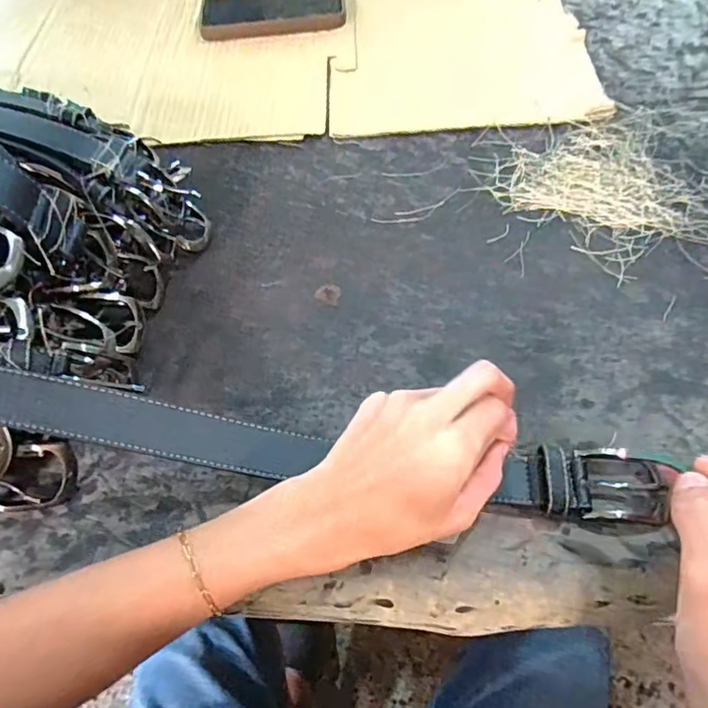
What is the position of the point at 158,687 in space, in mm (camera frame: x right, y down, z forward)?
(-186, 318, 510)

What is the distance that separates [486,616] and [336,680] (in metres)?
0.763

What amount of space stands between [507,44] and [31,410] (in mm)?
587

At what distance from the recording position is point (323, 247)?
0.464m

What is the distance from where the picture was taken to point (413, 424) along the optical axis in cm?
28.9

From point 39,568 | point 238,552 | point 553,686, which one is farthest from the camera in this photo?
point 553,686

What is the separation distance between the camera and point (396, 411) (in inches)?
11.88

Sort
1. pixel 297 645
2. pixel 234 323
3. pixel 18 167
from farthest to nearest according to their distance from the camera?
pixel 297 645
pixel 234 323
pixel 18 167

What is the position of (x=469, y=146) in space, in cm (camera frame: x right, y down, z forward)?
(10.6, -19.0, 52.8)

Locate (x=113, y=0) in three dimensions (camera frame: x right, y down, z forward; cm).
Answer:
(-30.9, -45.2, 72.6)

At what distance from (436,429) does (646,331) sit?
213 mm

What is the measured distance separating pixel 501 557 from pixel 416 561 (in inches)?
1.93

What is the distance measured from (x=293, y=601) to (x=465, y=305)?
0.242m

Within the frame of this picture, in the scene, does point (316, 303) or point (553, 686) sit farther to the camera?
point (553, 686)

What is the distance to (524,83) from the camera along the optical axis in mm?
584

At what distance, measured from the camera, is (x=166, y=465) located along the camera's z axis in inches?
14.10

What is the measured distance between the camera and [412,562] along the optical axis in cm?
32.0

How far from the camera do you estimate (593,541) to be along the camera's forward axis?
32.6cm

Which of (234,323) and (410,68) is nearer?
(234,323)

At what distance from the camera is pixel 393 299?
0.430 m

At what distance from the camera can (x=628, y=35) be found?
620 mm

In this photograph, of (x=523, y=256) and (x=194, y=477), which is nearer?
(x=194, y=477)

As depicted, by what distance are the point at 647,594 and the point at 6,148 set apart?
0.481 meters
